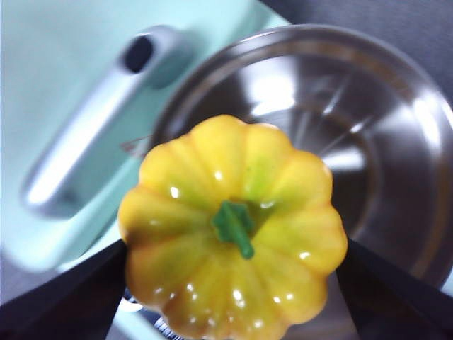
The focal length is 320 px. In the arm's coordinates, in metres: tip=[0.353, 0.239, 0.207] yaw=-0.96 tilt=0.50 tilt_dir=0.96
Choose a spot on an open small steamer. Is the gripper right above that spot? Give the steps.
Open small steamer: pixel (382, 142)
Where the gripper would land: (234, 245)
Offset right in the image ≈ 0.071 m
Offset up in the image ≈ 0.051 m
Image right, in the arm's axes = (cos(yaw), sin(yaw)) = (cos(-0.96), sin(-0.96)) = (0.574, -0.819)
Image up, in the arm's axes = (-sin(yaw), cos(yaw)) = (0.819, 0.574)
Move = offset right * image right + offset up * image up = 0.071 * (0.574, -0.819) + 0.051 * (0.819, 0.574) = (0.083, -0.029) m
New position = tip + move = (0.353, 0.239) + (0.083, -0.029) = (0.436, 0.210) m
Distance to move = sqrt(0.083^2 + (-0.029)^2) = 0.088 m
Lined up (within 0.02 m)? 0.088 >= 0.02, so no
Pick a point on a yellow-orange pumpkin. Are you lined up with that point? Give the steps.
Yellow-orange pumpkin: pixel (233, 226)
Where the gripper would land: (234, 245)
Offset right in the image ≈ 0.006 m
Offset up in the image ≈ 0.010 m
Image right, in the arm's axes = (cos(yaw), sin(yaw)) = (cos(-0.96), sin(-0.96)) = (0.574, -0.819)
Image up, in the arm's axes = (-sin(yaw), cos(yaw)) = (0.819, 0.574)
Move = offset right * image right + offset up * image up = 0.006 * (0.574, -0.819) + 0.010 * (0.819, 0.574) = (0.012, 0.001) m
New position = tip + move = (0.353, 0.239) + (0.012, 0.001) = (0.365, 0.240) m
Distance to move = sqrt(0.012^2 + 0.001^2) = 0.012 m
Lined up (within 0.02 m)? 0.012 < 0.02, so yes
